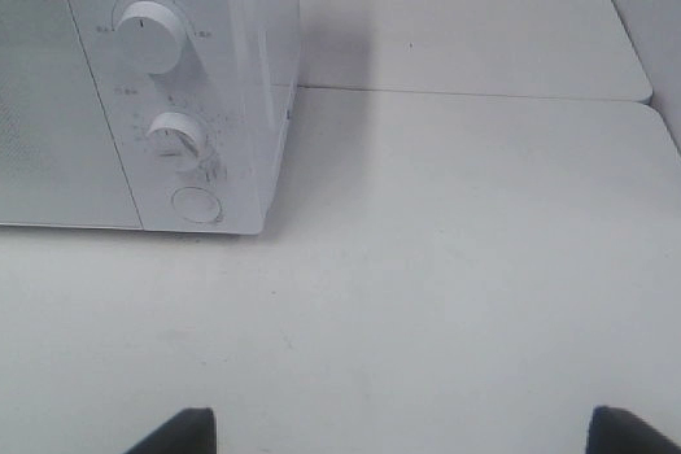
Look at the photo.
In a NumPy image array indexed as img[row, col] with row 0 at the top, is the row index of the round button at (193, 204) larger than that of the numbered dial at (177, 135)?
Yes.
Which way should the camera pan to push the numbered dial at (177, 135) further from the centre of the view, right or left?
Right.
